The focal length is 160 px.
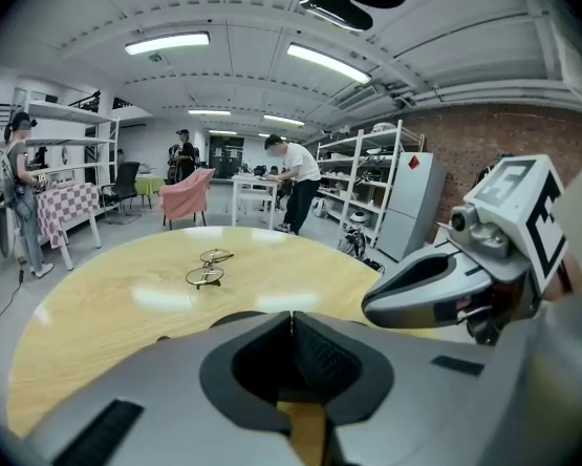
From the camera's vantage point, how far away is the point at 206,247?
320 mm

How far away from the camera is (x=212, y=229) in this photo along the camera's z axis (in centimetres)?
41.2

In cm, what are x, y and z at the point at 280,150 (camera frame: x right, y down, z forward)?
(-13.5, -106.4, 191.1)

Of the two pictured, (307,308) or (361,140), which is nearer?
(307,308)

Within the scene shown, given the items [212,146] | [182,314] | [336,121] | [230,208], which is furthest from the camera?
[212,146]

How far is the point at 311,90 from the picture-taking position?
9.391 ft

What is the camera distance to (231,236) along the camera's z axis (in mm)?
389

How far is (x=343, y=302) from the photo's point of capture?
22.6 cm

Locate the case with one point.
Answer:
[233,317]

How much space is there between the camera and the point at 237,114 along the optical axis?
427.1 cm

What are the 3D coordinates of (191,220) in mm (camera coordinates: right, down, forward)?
(-1689, -209, 2434)

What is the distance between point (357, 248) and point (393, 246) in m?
0.762

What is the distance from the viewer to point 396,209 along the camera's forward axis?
6.642 feet

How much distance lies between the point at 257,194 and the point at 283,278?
1994 mm

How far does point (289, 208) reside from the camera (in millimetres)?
2234

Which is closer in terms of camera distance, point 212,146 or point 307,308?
point 307,308

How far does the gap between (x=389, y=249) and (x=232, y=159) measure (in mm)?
5662

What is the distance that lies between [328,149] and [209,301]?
498.8cm
